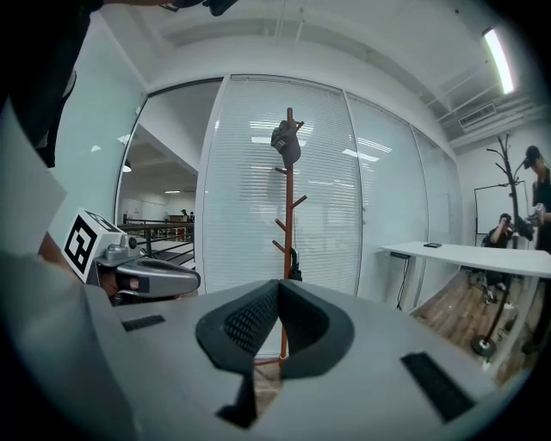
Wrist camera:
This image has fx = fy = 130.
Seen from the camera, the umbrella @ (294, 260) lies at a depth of 55 cm.
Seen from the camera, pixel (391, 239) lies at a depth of 84 cm.
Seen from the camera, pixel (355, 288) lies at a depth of 81 cm.
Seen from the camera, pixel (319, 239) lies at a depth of 80 cm.
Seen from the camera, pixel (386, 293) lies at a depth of 83 cm.
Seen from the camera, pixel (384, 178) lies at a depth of 86 cm.
